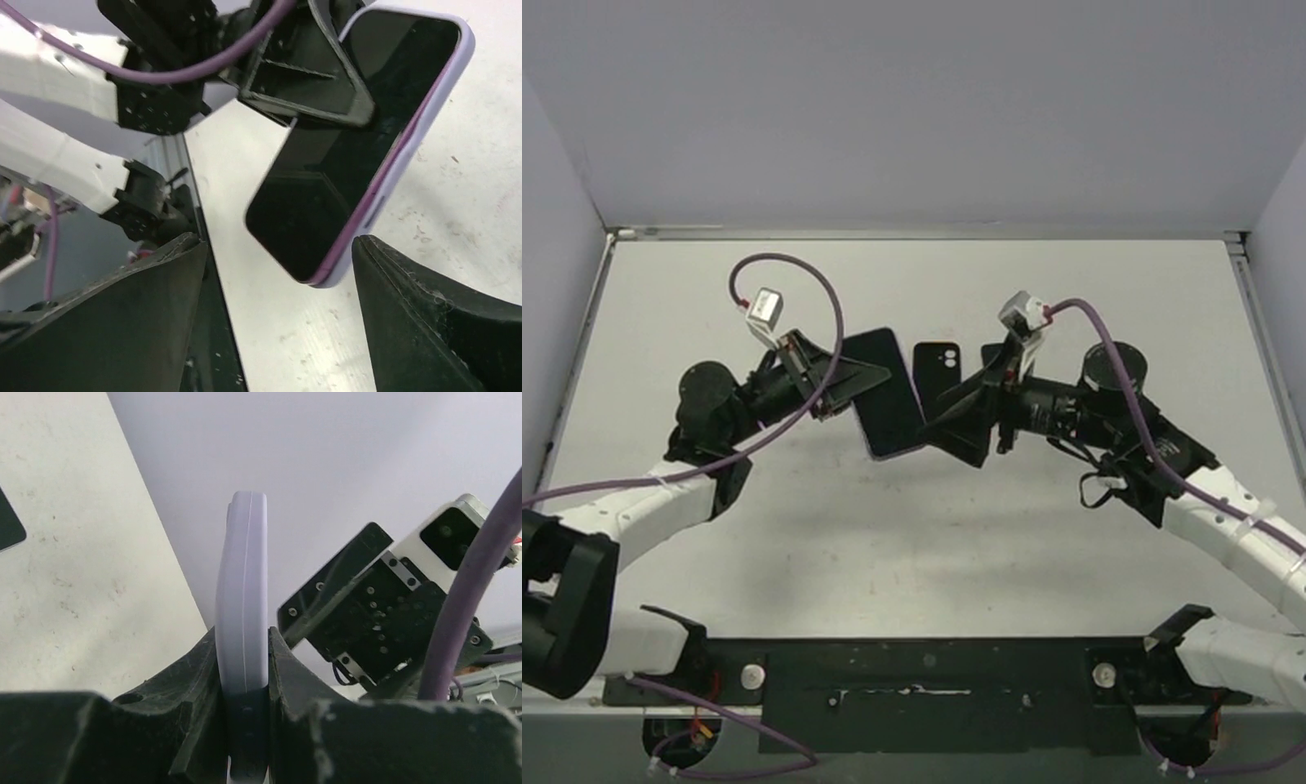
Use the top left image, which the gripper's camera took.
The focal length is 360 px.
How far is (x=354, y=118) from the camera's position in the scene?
0.172m

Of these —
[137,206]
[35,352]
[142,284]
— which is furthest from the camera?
[137,206]

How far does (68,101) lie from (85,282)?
43.0cm

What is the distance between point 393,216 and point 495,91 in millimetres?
215

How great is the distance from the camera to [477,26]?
19.84 inches

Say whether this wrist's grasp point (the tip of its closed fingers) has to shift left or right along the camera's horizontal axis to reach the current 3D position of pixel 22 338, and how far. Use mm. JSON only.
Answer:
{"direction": "left", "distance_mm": 38}

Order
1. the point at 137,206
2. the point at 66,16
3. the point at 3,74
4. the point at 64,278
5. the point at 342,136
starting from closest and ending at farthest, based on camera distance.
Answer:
1. the point at 342,136
2. the point at 3,74
3. the point at 137,206
4. the point at 66,16
5. the point at 64,278

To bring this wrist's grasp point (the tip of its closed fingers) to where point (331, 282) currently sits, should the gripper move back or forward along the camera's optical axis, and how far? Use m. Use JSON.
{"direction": "forward", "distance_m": 0.021}

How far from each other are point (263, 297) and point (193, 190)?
25.7cm

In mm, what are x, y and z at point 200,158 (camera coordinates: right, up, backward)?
(-113, 70, -676)

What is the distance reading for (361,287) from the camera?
13.3cm

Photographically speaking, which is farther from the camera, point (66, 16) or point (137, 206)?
point (66, 16)

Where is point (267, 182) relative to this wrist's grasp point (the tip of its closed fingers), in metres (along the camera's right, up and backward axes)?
(-0.003, 0.026, -0.062)

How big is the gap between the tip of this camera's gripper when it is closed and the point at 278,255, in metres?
0.045

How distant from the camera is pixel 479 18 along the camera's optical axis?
1.667ft

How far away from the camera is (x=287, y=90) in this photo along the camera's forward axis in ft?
0.668

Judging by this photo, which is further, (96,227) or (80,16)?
(96,227)

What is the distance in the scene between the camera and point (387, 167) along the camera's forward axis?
0.522 ft

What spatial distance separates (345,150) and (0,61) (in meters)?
0.293

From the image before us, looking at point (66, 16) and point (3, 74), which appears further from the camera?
point (66, 16)

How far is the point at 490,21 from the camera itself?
49.7 cm

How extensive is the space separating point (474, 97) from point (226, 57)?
1.258 feet

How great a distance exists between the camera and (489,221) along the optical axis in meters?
0.360

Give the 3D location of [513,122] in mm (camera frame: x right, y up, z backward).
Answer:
(303, 88, -401)

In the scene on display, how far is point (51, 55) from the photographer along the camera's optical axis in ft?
0.974

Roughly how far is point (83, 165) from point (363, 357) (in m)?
0.384

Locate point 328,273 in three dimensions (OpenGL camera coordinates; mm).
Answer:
(33, -37, -169)
